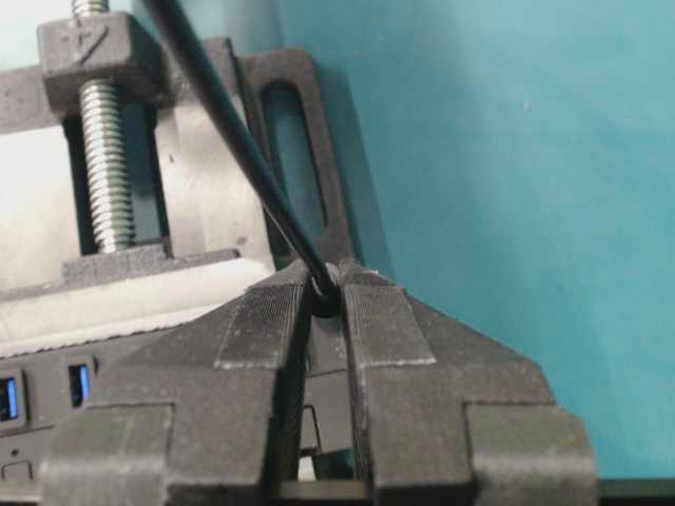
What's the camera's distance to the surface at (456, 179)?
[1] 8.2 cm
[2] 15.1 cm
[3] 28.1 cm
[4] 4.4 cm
[3]
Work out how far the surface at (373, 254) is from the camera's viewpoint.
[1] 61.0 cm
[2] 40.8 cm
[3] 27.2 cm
[3]
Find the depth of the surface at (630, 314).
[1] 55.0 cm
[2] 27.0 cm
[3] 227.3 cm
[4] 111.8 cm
[2]
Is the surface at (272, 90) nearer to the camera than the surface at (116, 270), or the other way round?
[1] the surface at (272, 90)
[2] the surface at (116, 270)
[2]
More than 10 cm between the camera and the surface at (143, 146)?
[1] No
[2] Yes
[2]
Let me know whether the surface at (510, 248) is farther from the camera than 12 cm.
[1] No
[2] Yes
[2]
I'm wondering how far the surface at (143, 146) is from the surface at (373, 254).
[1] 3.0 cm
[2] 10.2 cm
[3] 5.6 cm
[2]
